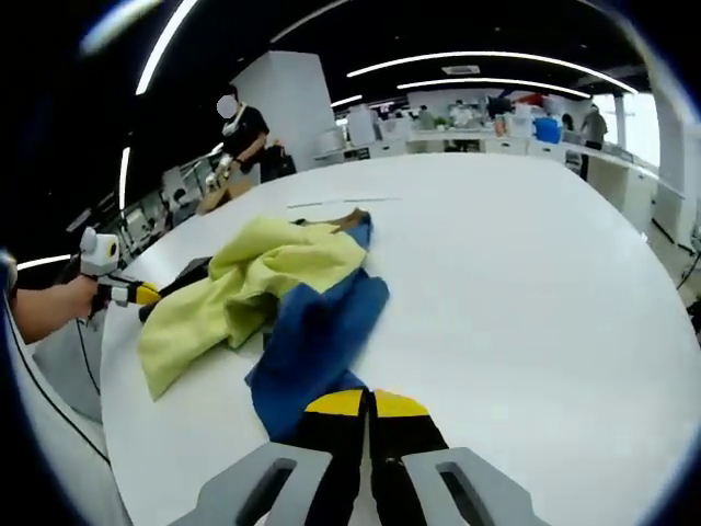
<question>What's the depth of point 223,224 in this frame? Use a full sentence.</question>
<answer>Point 223,224 sits 0.624 m from the camera.</answer>
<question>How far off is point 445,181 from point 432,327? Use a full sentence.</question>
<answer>A straight line from point 432,327 to point 445,181 would be 0.401 m long.</answer>
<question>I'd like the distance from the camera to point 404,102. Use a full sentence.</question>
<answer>The depth of point 404,102 is 4.300 m.</answer>
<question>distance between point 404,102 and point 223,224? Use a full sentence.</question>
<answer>Between point 404,102 and point 223,224, the distance is 5.676 m.</answer>
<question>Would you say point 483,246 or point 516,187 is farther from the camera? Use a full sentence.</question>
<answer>Of point 483,246 and point 516,187, the more distant from the viewpoint is point 516,187.</answer>
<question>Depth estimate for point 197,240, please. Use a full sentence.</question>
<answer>The camera's distance to point 197,240 comes out to 0.571 m.</answer>
